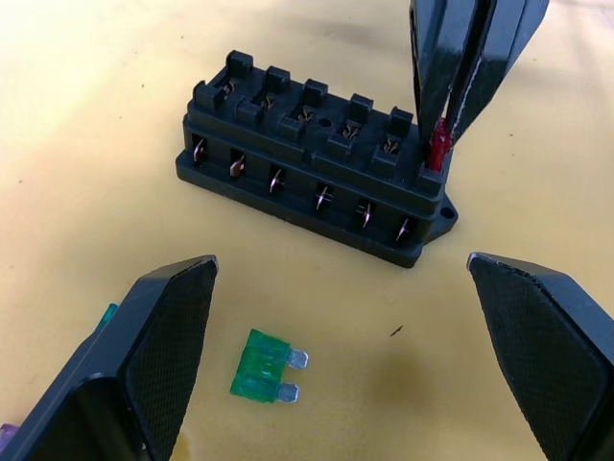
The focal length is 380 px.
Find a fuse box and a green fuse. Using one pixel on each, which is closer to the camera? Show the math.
Fuse box: pixel (312, 178), depth ≈ 13.0 cm
Green fuse: pixel (264, 366), depth ≈ 10.6 cm
Comparison: 10.6 < 13.0
Closer: green fuse
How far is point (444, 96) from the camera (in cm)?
10.8
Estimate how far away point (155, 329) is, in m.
0.067
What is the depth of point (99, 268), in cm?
12.3
